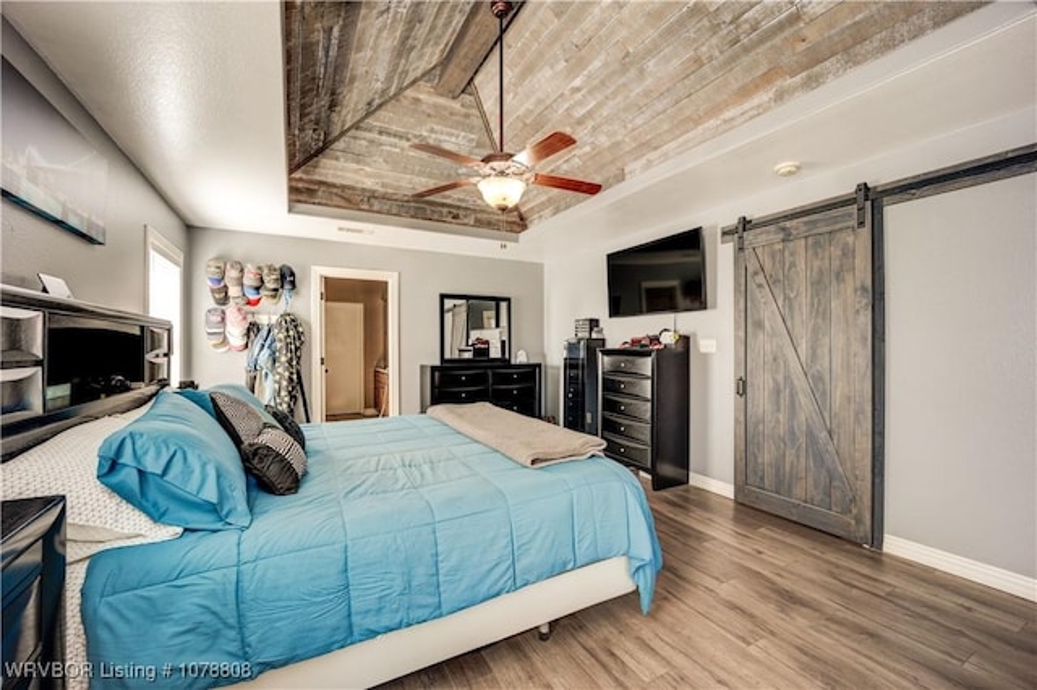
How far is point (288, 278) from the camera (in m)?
4.418
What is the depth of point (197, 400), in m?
1.981
